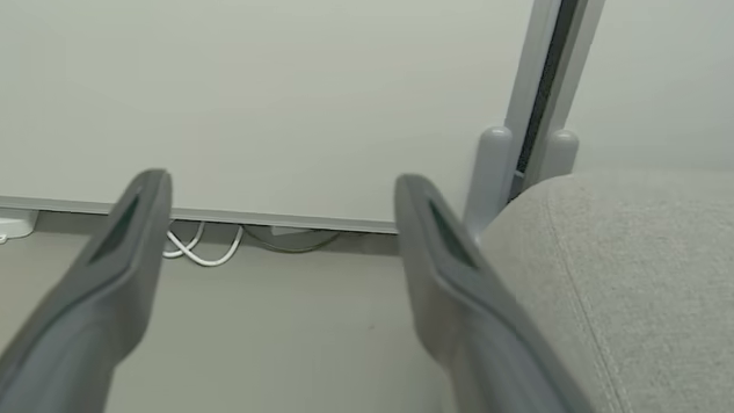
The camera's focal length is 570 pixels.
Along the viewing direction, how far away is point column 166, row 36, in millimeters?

642 millimeters.

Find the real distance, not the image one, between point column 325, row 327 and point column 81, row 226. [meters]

0.432 meters.

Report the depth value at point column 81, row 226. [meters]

0.863 meters.

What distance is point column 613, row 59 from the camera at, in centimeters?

68.5 centimeters.

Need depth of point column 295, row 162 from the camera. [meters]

0.758 meters.

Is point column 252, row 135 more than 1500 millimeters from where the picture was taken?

No.

